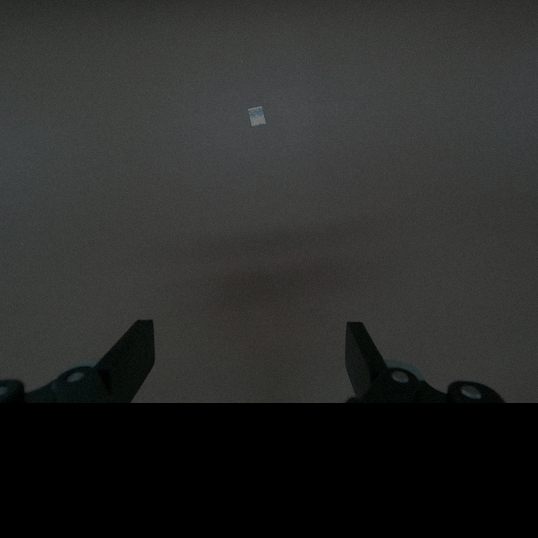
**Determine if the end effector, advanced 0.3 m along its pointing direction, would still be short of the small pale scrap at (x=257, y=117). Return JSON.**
{"value": true}

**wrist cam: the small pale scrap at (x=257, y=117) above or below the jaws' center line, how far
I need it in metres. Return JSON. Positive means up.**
{"up_m": 0.177}

